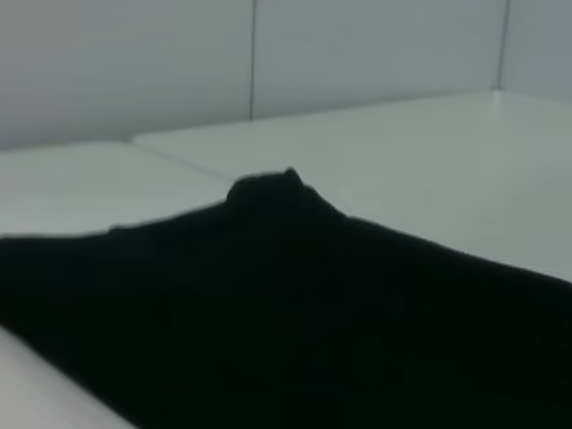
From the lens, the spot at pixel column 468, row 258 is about 63.2 cm away.
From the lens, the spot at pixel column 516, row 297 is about 57.7 cm away.
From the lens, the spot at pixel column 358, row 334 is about 51.2 cm away.
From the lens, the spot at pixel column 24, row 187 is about 76.9 cm away.
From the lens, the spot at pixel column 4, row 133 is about 93.2 cm away.
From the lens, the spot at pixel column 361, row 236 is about 66.9 cm away.
